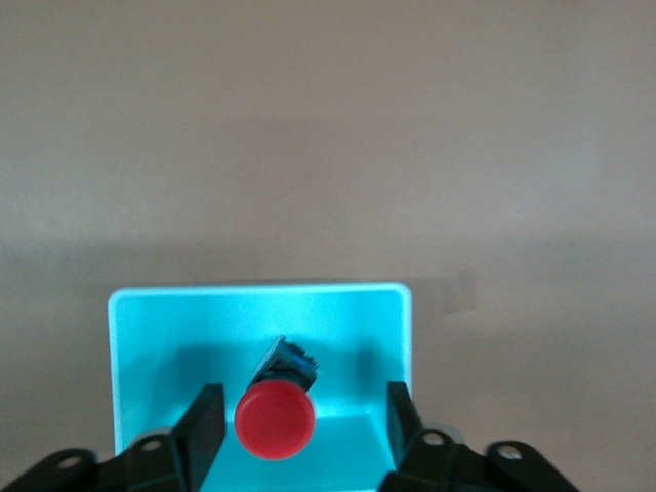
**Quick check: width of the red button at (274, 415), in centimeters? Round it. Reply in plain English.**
The red button at (274, 415) measures 4 cm across.

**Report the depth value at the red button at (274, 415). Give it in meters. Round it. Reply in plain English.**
The camera sees the red button at (274, 415) at a depth of 0.18 m.

